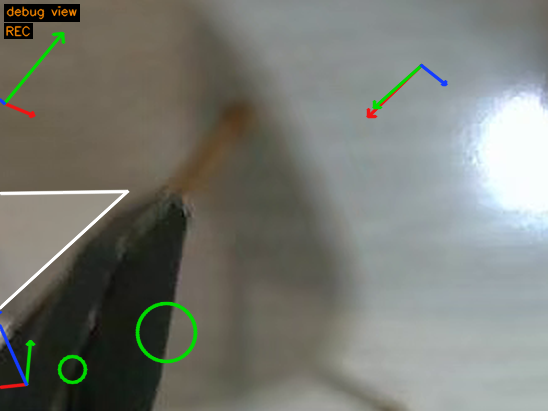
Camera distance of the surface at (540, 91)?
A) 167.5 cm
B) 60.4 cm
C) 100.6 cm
B
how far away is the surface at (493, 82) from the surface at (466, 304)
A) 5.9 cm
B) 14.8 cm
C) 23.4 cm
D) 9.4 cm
C
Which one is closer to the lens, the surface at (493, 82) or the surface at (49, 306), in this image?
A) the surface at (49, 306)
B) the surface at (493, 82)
A
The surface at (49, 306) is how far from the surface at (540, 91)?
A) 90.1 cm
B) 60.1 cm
B
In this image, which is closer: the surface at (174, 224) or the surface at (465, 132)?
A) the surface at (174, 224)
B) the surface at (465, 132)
A
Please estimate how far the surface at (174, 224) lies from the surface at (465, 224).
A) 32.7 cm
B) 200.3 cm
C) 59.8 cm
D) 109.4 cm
C
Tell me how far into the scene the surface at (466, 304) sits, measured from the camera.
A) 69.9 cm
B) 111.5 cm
A
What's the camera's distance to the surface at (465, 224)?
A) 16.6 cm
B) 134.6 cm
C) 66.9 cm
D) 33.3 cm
C
